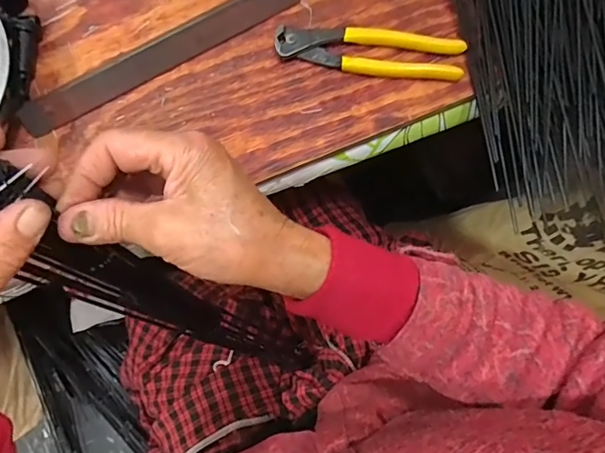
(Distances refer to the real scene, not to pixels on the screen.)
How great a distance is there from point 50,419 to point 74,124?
37.00 inches

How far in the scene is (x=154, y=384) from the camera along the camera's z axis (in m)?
0.576

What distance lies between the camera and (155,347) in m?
0.585

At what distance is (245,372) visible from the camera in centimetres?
56.1

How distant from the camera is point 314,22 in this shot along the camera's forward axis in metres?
0.444

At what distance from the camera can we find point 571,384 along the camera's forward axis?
10.74 inches

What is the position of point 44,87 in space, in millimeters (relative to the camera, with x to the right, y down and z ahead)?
(-233, -126, 435)

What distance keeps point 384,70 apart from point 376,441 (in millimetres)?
302

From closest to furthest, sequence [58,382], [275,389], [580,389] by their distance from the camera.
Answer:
[580,389] → [275,389] → [58,382]

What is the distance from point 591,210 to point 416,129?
22.9cm

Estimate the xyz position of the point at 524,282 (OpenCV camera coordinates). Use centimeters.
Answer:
(39.0, 9.9, 84.5)

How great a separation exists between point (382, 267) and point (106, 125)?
0.296 metres

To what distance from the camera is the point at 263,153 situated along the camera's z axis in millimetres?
418

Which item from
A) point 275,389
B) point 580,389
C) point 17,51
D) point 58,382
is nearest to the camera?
point 580,389

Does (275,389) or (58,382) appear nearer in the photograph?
(275,389)

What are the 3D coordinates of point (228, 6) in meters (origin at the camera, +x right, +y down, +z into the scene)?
(-0.065, -0.195, 0.427)

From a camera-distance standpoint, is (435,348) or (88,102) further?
(88,102)

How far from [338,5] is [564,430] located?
15.18 inches

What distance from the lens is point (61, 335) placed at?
3.485 feet

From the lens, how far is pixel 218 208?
242 mm

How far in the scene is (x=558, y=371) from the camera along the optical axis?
0.279m

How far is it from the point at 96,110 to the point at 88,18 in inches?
3.68

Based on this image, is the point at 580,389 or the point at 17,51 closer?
the point at 580,389
